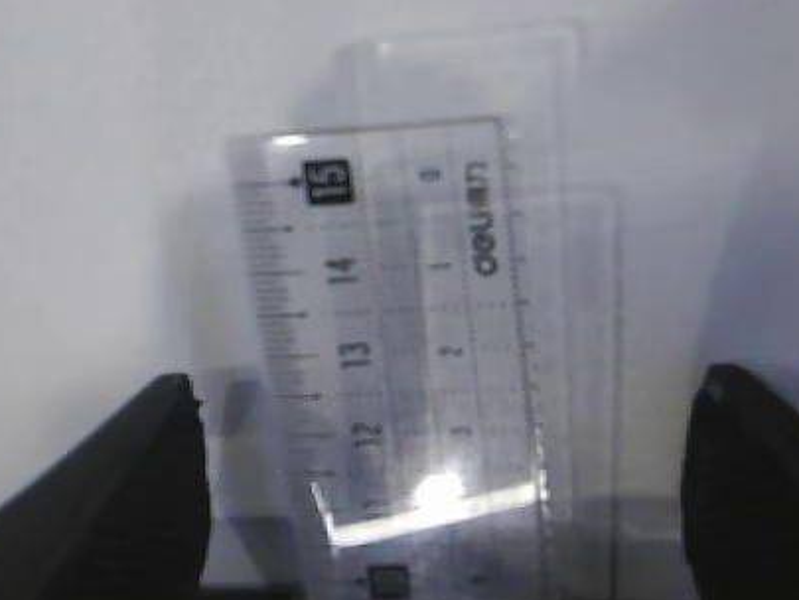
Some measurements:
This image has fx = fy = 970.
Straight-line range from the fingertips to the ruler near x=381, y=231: 3.1 cm.
